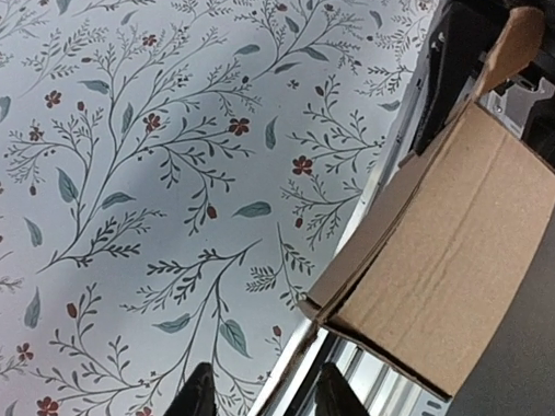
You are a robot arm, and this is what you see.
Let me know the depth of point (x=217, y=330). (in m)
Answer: 0.265 m
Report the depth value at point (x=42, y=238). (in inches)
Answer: 9.8 in
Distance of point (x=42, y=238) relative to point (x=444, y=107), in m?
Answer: 0.286 m
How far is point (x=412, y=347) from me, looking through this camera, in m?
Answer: 0.119 m
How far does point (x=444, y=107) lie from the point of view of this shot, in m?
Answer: 0.165 m
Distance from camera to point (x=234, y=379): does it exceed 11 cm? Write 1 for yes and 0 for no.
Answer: 1
